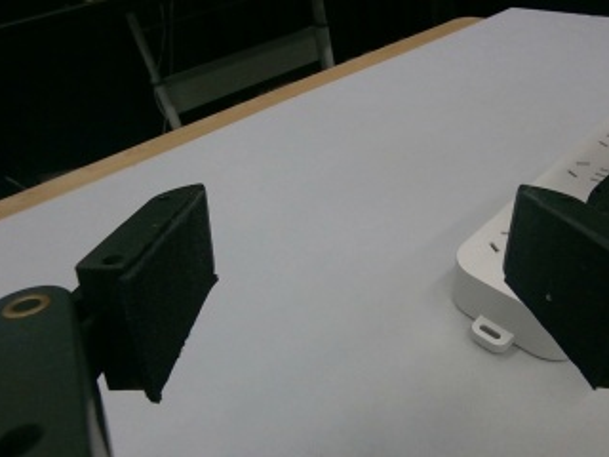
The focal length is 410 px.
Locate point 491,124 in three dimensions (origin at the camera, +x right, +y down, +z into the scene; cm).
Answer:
(17.3, -9.5, 36.7)

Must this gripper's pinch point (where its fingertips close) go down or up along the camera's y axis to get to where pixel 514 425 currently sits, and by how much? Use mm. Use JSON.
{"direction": "down", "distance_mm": 76}

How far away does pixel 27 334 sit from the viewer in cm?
6.4

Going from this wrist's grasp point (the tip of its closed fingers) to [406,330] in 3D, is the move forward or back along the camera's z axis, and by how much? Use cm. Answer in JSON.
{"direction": "forward", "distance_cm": 10.2}

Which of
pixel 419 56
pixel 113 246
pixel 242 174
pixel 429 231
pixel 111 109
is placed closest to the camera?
pixel 113 246

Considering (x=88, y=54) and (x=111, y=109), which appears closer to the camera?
(x=88, y=54)

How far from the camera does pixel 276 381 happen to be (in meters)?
0.206

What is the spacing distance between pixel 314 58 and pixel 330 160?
1.380 metres

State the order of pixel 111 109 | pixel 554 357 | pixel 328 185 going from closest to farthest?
pixel 554 357
pixel 328 185
pixel 111 109

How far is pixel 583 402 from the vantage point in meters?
0.166

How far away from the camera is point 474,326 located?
0.197 m

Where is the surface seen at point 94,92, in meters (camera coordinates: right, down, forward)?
(-0.816, -0.531, 1.648)

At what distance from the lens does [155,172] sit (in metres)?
0.423

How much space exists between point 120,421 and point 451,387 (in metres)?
0.161

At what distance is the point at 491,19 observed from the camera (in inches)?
24.51

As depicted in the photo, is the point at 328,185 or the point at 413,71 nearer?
the point at 328,185

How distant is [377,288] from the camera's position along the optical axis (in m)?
0.241

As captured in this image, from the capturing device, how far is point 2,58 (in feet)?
4.866

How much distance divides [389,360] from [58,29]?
1774 mm

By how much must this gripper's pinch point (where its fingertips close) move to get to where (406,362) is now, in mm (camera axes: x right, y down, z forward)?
(32, 59, 87)

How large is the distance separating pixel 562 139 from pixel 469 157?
7.8cm

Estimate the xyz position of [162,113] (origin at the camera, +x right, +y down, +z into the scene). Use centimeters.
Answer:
(-56.2, -46.0, 167.7)

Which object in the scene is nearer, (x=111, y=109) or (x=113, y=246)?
(x=113, y=246)

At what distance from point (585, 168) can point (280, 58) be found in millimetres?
1488

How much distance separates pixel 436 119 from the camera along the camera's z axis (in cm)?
39.4

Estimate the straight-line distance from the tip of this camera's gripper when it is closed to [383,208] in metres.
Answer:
0.195

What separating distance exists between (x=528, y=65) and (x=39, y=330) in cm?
53.6
